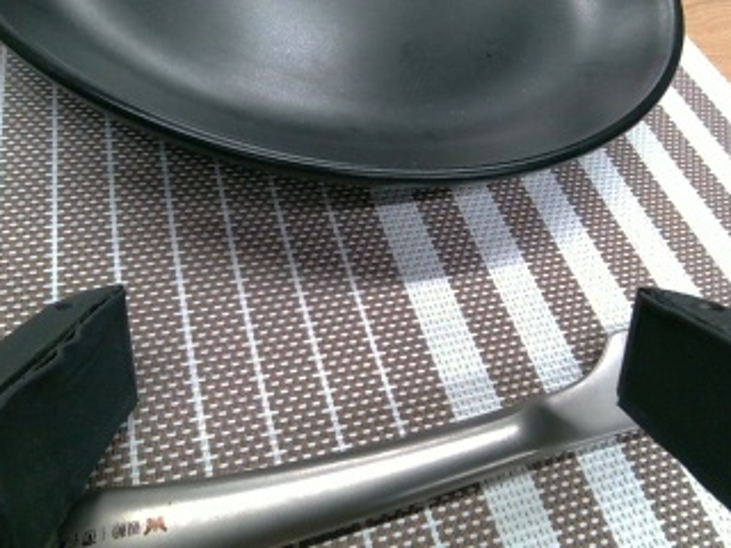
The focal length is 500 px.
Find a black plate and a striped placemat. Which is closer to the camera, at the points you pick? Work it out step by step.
Black plate: at (375, 90), depth ≈ 13.9 cm
Striped placemat: at (357, 313), depth ≈ 11.2 cm
Compare the depths: 11.2 < 13.9
Closer to the camera: striped placemat
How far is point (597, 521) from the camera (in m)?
0.097
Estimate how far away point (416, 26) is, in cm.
15.8
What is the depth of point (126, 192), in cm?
11.9
